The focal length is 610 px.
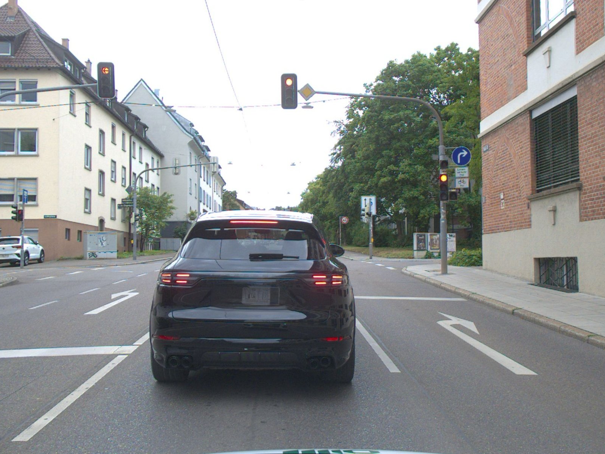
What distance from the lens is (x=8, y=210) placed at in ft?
120

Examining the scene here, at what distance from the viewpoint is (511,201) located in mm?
17736

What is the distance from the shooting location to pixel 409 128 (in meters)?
45.4

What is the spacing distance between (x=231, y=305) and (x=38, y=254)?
32371 millimetres

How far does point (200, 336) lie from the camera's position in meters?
5.33

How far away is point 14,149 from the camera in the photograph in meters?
39.9

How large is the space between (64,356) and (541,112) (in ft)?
43.0

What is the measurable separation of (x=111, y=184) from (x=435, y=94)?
25.6 meters

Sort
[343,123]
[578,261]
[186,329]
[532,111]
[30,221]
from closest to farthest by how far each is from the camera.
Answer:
[186,329]
[578,261]
[532,111]
[30,221]
[343,123]

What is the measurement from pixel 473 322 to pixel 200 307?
623 centimetres

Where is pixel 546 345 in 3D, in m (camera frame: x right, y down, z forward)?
(3.36, 1.55, 8.42)

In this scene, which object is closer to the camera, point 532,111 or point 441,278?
point 532,111

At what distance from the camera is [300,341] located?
5.30 meters

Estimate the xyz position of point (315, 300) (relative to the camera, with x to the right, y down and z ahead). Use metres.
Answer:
(0.11, 0.61, 5.36)

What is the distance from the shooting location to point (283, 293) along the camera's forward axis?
528cm

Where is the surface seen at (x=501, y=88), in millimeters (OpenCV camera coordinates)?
(5986, -3960, 18332)

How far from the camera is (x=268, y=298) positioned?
5334mm

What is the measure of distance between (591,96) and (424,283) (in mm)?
6711

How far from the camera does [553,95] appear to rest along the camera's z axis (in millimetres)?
14858

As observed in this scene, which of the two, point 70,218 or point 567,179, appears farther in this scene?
point 70,218

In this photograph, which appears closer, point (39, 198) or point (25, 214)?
point (25, 214)

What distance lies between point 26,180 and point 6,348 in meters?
31.9

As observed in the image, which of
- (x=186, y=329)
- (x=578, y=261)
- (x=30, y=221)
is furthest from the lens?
(x=30, y=221)
